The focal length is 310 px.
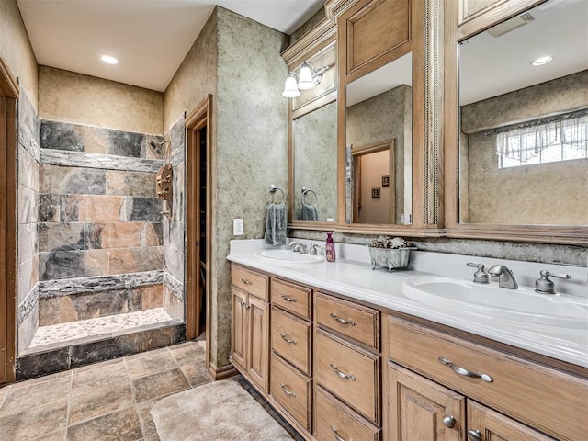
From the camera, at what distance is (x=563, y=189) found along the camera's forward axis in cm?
113

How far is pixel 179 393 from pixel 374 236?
5.46ft

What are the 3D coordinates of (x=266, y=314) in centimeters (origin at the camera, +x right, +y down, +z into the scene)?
(-16, 55, 183)

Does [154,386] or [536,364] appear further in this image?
[154,386]

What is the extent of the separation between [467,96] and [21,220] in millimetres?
3127

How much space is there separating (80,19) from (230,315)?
2593 millimetres

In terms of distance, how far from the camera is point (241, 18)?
2.33 m

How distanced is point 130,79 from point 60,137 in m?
0.98

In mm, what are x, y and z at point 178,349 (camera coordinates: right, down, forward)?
(-1042, 1166, 2832)

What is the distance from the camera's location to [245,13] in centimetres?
230

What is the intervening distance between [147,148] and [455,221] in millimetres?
3570

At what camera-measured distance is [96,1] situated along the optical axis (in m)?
2.24

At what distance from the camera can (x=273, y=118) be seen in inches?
98.0

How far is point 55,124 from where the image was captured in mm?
3293

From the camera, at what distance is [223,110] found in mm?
2248

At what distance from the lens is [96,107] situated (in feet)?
11.5

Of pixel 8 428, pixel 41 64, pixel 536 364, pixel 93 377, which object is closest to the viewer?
pixel 536 364

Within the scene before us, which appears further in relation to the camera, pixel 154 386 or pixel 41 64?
pixel 41 64

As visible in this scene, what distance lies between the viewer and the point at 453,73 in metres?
1.43

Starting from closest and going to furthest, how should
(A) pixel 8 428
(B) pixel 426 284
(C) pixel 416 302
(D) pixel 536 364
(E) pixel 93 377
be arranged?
(D) pixel 536 364, (C) pixel 416 302, (B) pixel 426 284, (A) pixel 8 428, (E) pixel 93 377

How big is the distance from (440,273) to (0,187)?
2.88 metres

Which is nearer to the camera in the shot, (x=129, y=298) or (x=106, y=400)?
(x=106, y=400)

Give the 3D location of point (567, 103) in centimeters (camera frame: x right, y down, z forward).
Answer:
(98, -42, 112)
